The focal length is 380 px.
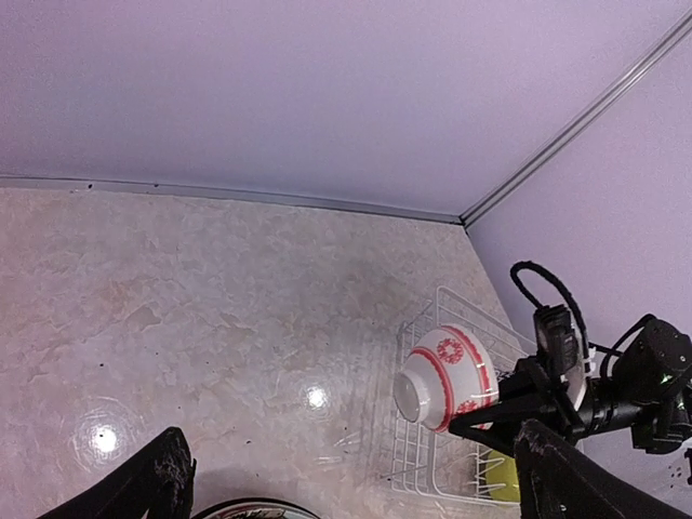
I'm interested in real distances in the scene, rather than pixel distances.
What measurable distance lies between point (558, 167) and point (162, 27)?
873 millimetres

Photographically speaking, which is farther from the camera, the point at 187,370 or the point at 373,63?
the point at 373,63

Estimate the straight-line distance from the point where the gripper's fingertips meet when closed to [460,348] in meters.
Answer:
0.241

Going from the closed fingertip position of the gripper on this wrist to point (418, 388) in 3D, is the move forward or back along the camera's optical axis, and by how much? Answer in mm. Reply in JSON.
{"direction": "forward", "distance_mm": 212}

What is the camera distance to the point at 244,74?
0.433m

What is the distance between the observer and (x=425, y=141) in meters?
0.678

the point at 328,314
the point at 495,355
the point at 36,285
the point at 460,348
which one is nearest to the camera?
the point at 460,348

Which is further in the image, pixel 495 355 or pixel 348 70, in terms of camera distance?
pixel 495 355

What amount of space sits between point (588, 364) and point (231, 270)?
441 mm

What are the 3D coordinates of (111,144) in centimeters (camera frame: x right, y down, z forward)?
(-32.1, -15.9, 43.8)

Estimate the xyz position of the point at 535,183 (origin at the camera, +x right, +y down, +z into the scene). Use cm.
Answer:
(47.7, -19.5, 87.4)

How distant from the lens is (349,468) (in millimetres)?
443

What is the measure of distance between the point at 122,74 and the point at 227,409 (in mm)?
414

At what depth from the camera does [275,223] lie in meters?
0.607

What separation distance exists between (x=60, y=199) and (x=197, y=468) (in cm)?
38.3

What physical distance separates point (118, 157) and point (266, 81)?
0.775 feet

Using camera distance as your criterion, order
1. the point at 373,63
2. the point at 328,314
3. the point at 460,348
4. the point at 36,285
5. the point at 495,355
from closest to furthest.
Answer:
1. the point at 460,348
2. the point at 36,285
3. the point at 373,63
4. the point at 328,314
5. the point at 495,355

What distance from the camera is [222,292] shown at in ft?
1.593

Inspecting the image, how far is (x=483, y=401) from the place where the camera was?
285 mm

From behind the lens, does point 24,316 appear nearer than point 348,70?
Yes

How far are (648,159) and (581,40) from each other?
31.6 centimetres

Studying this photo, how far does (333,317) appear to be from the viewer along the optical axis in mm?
568

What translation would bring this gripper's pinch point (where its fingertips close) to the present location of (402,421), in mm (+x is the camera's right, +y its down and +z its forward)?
(82, 188, 436)

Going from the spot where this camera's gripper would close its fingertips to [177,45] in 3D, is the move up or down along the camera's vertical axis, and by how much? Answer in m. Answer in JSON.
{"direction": "up", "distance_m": 0.297}

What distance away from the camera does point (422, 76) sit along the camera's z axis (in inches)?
20.86

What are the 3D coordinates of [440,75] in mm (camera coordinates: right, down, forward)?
(146, -289, 537)

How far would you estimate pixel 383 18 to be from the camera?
1.377 ft
